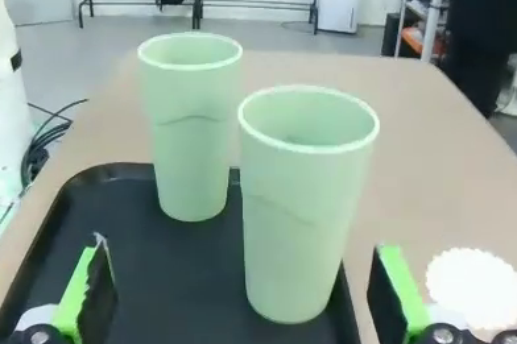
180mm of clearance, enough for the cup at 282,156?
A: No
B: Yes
B
